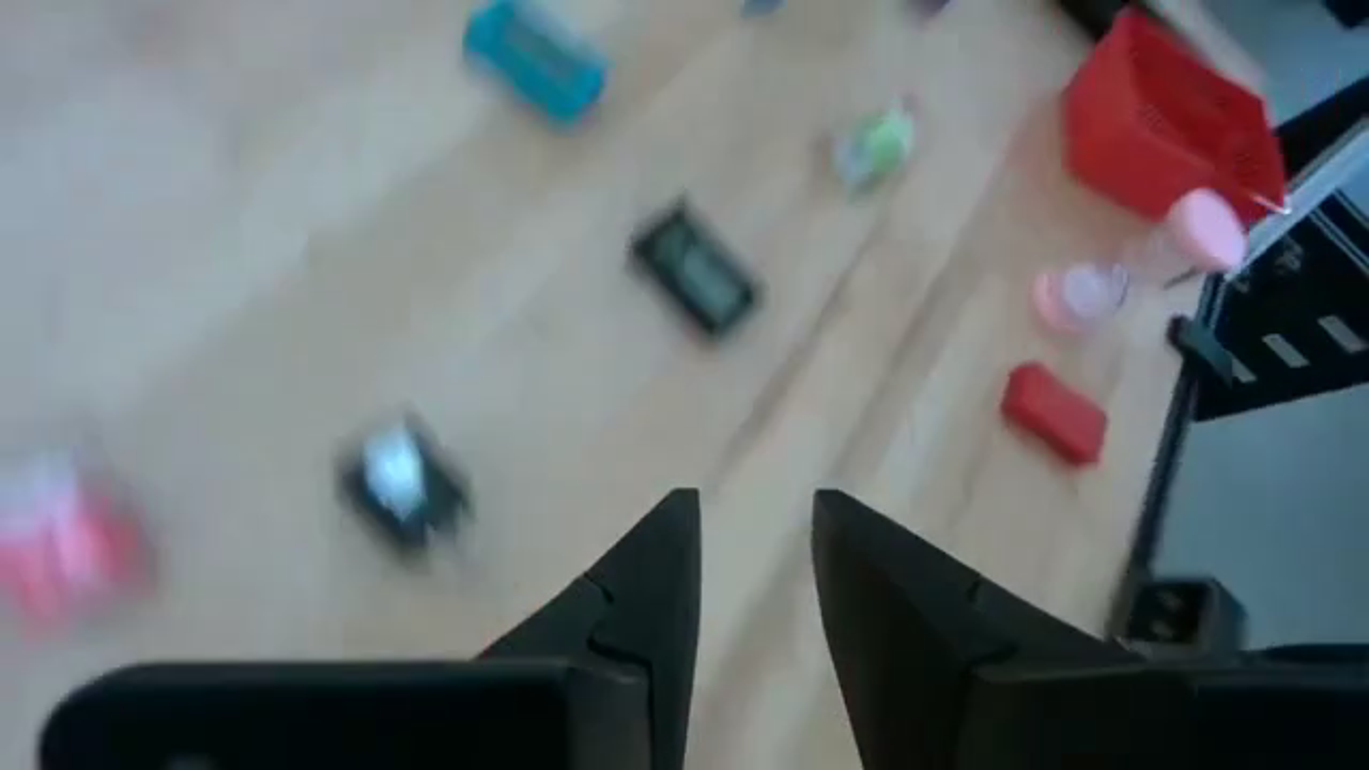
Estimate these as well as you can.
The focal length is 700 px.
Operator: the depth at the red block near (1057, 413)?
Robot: 38.3 centimetres or so.
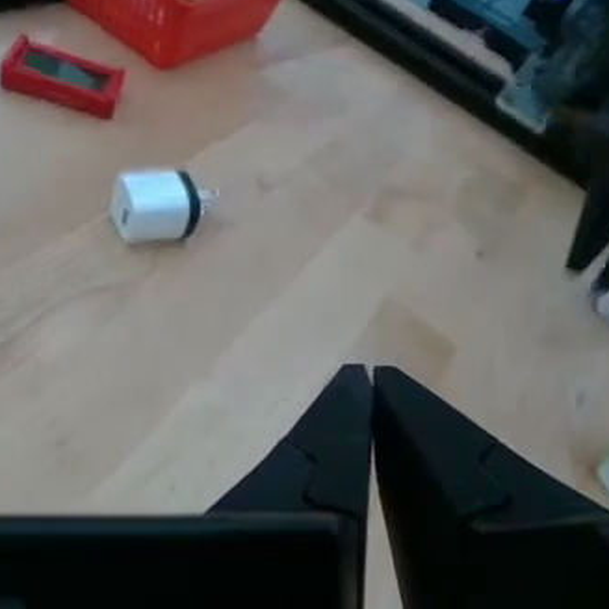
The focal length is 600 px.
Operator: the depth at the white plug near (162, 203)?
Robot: 28.1 centimetres or so.
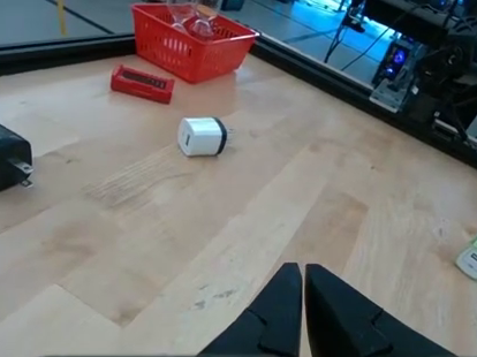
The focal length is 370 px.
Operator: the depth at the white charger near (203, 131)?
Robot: 32.5 centimetres or so.
